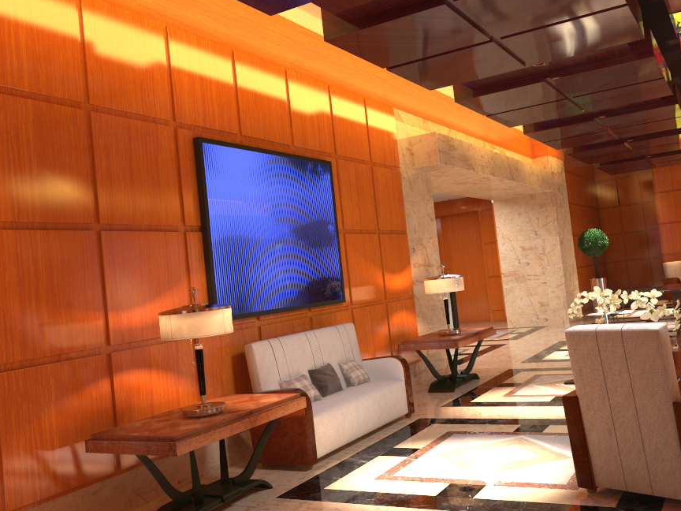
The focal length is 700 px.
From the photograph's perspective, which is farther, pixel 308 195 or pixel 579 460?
pixel 308 195

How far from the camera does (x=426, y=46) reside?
5991mm

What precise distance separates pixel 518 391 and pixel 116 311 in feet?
14.5

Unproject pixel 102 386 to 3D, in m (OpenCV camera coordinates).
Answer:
(-1.51, 0.83, 4.50)

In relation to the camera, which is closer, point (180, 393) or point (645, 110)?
point (180, 393)

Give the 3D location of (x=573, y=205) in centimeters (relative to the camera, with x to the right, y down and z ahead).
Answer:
(586, -126, 1744)

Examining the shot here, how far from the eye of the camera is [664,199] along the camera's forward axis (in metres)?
17.6

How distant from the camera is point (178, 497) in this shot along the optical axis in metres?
4.35

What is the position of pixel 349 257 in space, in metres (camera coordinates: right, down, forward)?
(0.10, 0.02, 7.39)

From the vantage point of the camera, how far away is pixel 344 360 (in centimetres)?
646

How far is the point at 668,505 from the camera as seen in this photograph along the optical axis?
3647 millimetres

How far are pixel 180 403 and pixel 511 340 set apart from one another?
833 centimetres

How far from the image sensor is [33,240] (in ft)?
13.7

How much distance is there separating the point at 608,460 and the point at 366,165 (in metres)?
4.80

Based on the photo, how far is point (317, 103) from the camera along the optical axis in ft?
23.5

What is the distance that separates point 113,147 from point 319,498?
2693 mm

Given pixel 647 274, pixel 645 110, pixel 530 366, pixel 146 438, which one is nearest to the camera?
pixel 146 438

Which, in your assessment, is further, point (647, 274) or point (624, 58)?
point (647, 274)

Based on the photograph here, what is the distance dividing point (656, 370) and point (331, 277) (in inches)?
151

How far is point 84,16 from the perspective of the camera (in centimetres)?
468

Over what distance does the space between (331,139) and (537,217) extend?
8.35 meters

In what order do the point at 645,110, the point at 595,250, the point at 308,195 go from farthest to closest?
the point at 595,250 > the point at 645,110 > the point at 308,195

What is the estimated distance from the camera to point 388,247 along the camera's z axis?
8.22 metres
